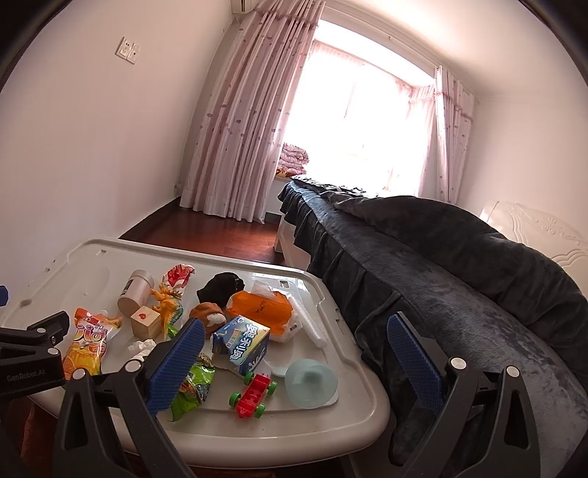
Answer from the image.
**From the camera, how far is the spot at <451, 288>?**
341mm

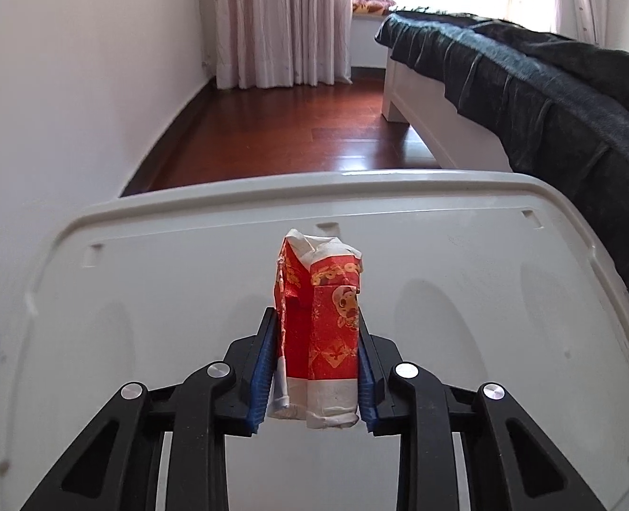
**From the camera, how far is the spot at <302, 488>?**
119mm

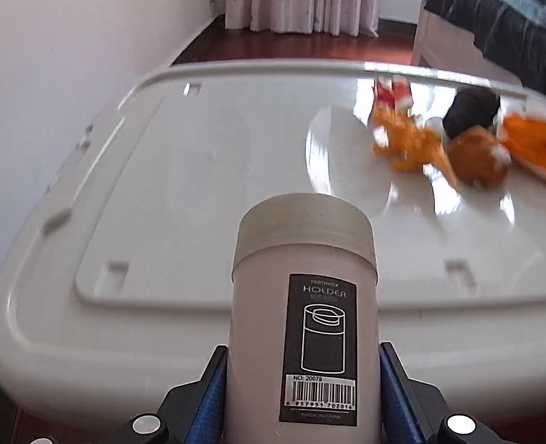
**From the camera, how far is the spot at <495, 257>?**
231mm

